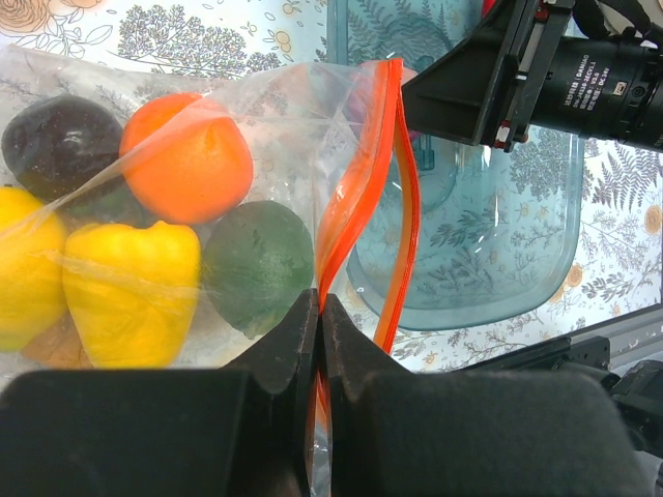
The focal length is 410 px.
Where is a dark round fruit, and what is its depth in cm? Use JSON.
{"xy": [60, 142], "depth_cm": 23.1}
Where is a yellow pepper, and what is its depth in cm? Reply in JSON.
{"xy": [130, 279], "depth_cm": 21.2}
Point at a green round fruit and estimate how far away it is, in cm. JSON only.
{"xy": [259, 249], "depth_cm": 24.0}
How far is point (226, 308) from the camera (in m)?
0.245
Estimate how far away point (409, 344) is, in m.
0.402
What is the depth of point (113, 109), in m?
0.281
